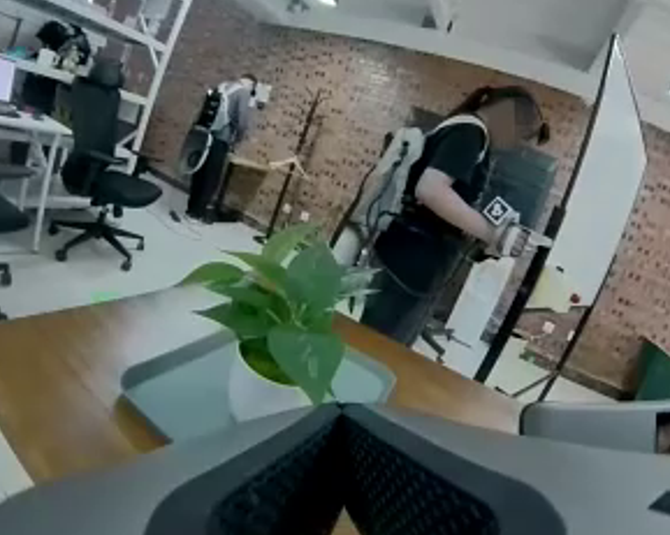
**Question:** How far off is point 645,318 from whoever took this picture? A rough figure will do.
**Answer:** Approximately 2.6 m.

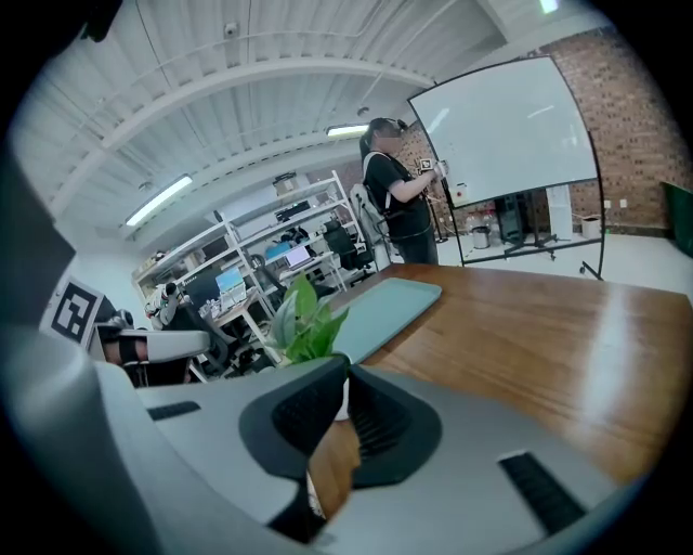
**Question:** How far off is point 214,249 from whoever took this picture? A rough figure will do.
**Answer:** Approximately 2.5 m.

